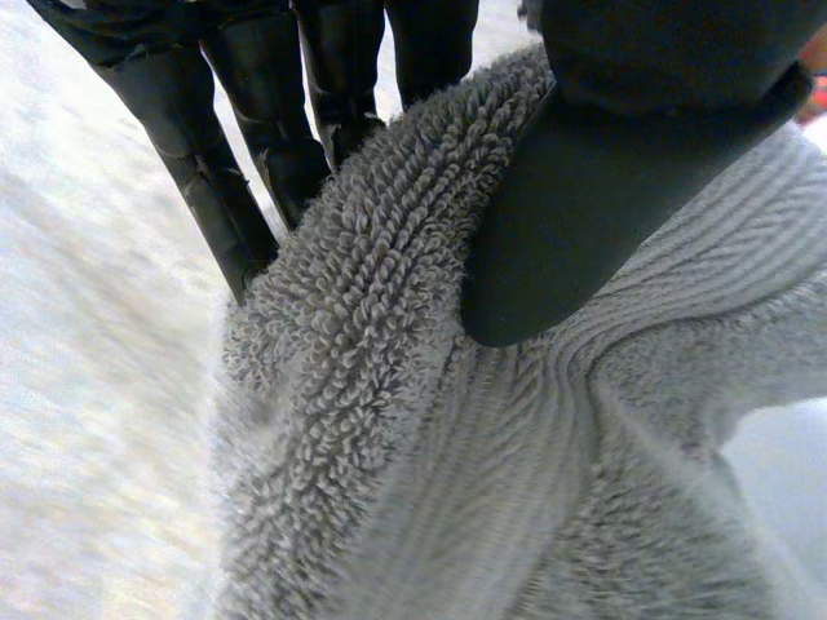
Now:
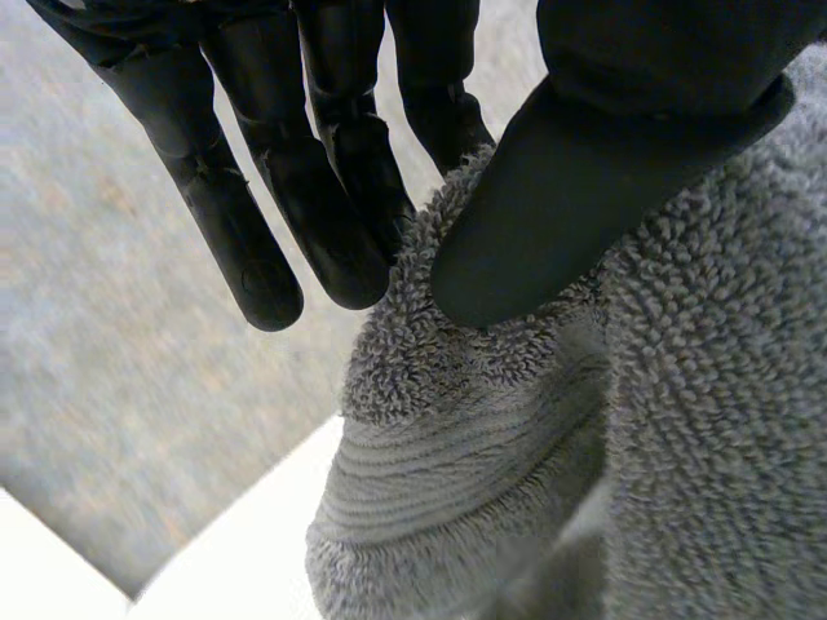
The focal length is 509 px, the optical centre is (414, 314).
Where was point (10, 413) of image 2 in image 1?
out of view
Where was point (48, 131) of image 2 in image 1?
out of view
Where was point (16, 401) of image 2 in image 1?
out of view
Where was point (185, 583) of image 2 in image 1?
out of view
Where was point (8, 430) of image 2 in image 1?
out of view
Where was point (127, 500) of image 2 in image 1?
out of view
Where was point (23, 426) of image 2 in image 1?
out of view
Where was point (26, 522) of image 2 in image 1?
out of view
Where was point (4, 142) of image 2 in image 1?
out of view
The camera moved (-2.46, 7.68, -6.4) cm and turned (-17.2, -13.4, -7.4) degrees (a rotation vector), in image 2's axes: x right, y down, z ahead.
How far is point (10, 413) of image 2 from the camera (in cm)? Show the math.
Match in image 1: out of view, so can't triangulate
Estimated depth ≈ 60.4 cm
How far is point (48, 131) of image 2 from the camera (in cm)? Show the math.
Match in image 1: out of view, so can't triangulate
Estimated depth ≈ 60.2 cm
